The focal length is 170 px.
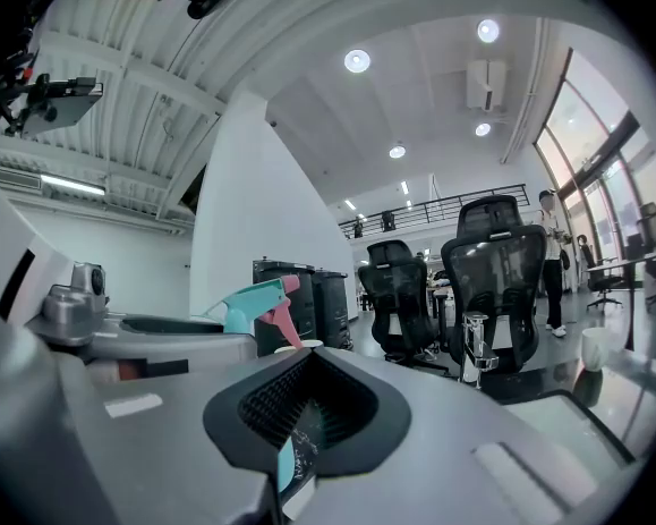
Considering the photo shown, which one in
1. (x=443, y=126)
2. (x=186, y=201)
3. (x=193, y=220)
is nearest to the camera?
(x=186, y=201)

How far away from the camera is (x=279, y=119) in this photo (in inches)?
159.22

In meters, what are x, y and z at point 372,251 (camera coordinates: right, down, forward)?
(0.326, -0.084, 1.244)

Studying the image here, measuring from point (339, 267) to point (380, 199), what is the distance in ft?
16.721

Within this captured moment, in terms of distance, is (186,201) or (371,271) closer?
(371,271)

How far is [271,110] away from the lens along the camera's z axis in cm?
372.9

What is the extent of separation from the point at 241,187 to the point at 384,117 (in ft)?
17.147

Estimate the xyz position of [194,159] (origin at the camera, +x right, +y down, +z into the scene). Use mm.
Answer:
(-1522, -1209, 1481)

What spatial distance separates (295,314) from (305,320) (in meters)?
0.120

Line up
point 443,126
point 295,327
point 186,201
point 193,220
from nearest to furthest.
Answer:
point 295,327, point 186,201, point 193,220, point 443,126

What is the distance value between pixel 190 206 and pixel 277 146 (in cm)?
186.3

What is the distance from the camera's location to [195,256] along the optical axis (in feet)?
2.296

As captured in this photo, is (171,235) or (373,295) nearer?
(373,295)

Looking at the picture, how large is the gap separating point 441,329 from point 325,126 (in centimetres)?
571.1

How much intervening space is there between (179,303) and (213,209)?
3833mm

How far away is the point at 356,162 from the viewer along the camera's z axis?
18.963ft

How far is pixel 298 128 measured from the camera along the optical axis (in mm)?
4419

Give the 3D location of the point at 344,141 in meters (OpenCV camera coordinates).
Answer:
(0.586, -3.938, 4.918)

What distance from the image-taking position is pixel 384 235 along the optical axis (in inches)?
227.42

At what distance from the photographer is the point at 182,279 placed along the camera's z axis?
10.433 ft

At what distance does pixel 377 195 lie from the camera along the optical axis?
23.316 ft

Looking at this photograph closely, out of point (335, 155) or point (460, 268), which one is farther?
point (335, 155)

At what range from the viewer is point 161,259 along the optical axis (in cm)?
284.1
